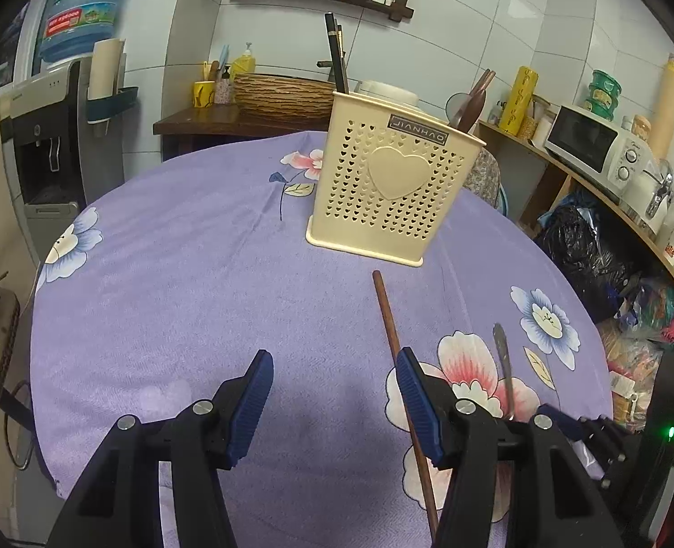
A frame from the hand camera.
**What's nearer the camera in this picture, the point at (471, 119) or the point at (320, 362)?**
The point at (320, 362).

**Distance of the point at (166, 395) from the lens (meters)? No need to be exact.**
Approximately 0.14 meters.

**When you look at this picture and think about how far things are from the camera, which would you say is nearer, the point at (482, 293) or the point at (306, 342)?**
The point at (306, 342).

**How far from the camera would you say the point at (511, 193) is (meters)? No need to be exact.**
Approximately 1.11 meters.

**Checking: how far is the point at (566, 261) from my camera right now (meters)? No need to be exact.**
Approximately 0.61 meters.

